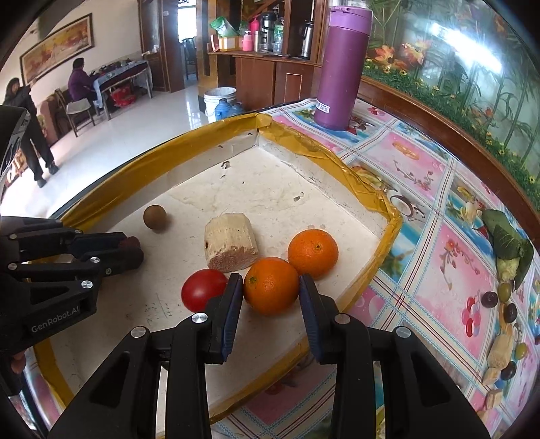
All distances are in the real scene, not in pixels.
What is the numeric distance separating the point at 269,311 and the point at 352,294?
48 mm

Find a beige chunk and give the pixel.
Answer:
[230, 247]

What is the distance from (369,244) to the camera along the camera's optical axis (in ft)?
0.536

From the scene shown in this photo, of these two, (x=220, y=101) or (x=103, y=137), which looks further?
(x=103, y=137)

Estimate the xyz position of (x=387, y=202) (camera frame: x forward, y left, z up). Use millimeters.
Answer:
(148, -97, 18)

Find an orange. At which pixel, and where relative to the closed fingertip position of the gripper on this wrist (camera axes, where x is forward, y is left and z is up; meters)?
(271,285), offset (-0.021, 0.000, 0.004)

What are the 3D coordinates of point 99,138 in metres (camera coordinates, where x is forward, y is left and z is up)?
(1.846, 2.195, 1.128)

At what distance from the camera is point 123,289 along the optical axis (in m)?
0.131

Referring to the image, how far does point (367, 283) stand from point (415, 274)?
0.295 feet

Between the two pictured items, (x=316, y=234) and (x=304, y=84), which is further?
(x=304, y=84)

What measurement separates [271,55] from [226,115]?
56.5cm

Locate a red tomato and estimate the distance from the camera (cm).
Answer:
(203, 294), 11.3 cm

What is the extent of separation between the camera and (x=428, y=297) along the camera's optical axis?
0.137 m

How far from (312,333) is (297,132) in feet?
0.580

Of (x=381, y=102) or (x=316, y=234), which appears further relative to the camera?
(x=381, y=102)

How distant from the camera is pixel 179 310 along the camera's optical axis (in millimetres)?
127

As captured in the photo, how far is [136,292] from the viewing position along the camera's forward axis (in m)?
0.131

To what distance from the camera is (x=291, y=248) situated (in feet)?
0.456

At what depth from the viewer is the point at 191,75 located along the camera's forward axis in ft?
10.433

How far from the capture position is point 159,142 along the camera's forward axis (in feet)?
5.431
